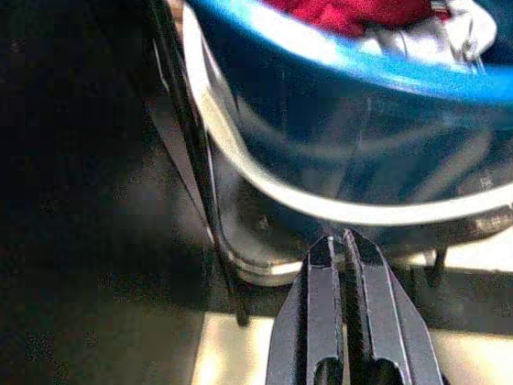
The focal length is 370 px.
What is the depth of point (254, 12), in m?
0.152
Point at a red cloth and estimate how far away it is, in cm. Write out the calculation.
Location: (340, 7)
Opposite edges: (278, 8), (431, 8)
Span in pixels = 431 − 278 = 153 px
True span ≈ 13.8 cm
Distance from the camera = focal length × true span ÷ span in pixels = 370 × 13.8 ÷ 153 = 33.4 cm
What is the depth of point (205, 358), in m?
0.704
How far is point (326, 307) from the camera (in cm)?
7.7
